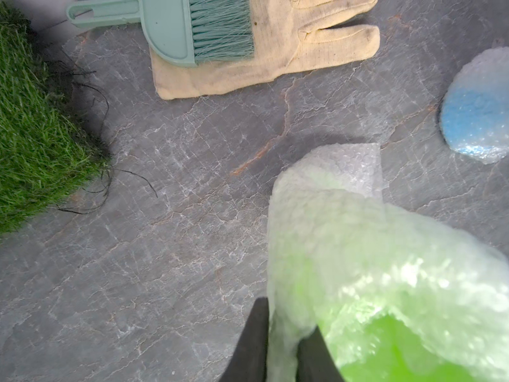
(1) How distant is the pale glove located at x=295, y=44 from the gripper fingertips, in meters?
Solution: 0.235 m
